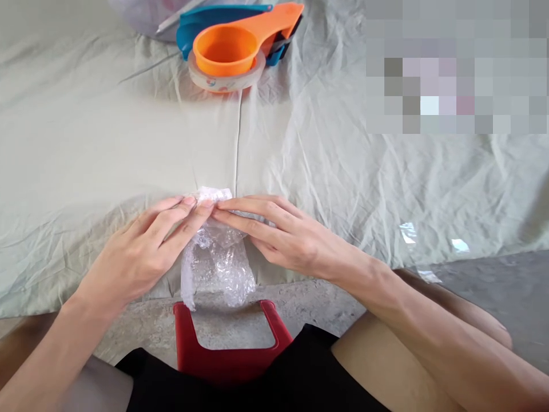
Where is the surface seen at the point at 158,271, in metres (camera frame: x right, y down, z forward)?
(-0.091, 0.074, 0.127)

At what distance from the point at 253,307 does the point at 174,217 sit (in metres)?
0.772

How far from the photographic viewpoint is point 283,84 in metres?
0.302

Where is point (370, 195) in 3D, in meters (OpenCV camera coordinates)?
(0.118, -0.019, 0.327)

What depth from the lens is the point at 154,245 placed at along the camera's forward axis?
5.00 inches

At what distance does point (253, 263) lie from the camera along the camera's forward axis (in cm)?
24.6

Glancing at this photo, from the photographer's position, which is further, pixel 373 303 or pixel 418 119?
pixel 418 119

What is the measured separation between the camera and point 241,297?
0.191 meters

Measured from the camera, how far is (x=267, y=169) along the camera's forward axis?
270 millimetres

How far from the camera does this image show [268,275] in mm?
245

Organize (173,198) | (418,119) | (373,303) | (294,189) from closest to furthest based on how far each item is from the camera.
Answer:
1. (173,198)
2. (373,303)
3. (294,189)
4. (418,119)

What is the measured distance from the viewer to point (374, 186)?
1.086 ft

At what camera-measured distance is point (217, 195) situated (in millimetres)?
188

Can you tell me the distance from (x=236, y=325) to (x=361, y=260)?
731 mm

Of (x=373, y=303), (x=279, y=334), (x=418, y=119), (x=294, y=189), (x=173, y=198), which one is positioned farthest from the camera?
(x=279, y=334)

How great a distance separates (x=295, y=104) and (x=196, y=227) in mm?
281

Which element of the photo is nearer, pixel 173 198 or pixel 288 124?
pixel 173 198

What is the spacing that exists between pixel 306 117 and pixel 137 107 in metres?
0.246

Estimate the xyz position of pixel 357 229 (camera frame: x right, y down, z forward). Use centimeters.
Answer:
(9.9, 4.2, 31.0)

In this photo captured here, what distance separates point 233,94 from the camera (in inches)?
10.53

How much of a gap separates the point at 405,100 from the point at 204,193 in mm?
351

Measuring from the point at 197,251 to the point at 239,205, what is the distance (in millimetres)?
106

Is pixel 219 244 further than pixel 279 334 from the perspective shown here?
No
